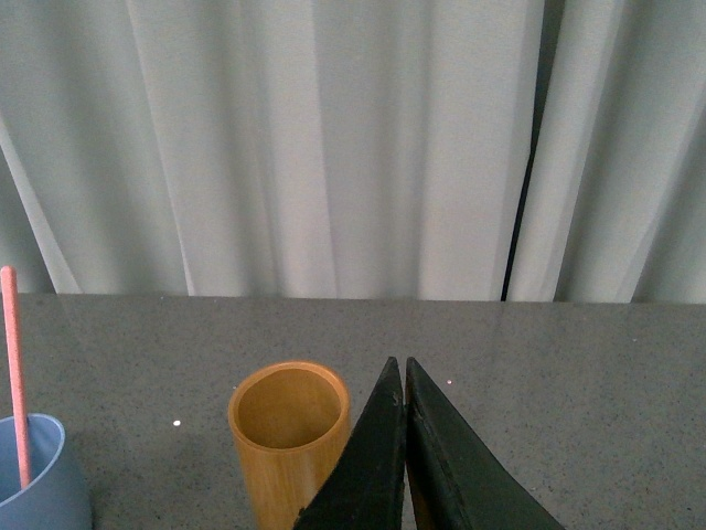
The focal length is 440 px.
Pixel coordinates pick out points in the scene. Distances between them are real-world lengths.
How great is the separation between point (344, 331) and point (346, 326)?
1.1 cm

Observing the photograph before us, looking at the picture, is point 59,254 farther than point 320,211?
Yes

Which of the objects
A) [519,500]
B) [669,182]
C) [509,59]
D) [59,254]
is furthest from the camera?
[59,254]

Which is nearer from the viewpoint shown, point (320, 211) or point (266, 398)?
point (266, 398)

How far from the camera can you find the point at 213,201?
0.571 meters

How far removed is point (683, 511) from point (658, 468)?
0.127 ft

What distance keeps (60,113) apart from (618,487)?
0.712 meters

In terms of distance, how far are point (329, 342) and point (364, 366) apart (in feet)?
0.200

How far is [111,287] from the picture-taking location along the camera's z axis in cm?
66.4

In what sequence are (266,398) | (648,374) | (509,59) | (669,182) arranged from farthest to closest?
(669,182), (648,374), (509,59), (266,398)

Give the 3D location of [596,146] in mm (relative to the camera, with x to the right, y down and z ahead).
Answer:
(307, -157, 550)

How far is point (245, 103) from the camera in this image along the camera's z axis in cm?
52.8

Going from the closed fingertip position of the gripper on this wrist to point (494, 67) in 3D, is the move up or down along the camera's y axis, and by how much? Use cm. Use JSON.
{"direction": "up", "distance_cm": 23.7}

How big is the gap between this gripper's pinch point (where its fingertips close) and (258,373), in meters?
0.232

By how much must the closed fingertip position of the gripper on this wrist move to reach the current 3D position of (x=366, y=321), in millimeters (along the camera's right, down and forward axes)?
(10, 46, 489)

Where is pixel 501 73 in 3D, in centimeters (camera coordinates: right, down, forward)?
(15.8, -21.0, 46.4)

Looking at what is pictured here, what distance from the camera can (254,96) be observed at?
518 millimetres

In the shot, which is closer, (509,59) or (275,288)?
(509,59)

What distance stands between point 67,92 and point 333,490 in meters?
0.620

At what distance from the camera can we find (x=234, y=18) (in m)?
0.480

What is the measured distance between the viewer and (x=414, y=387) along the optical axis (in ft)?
0.284

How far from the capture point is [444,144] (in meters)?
0.516

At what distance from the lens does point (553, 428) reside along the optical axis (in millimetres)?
432

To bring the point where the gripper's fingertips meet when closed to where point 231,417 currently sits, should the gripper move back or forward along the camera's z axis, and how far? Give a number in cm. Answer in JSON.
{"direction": "forward", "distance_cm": 17.9}

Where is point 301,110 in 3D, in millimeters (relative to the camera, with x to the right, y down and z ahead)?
(-59, -182, 499)

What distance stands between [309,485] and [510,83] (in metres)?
0.434

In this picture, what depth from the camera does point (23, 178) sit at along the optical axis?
55.0 cm
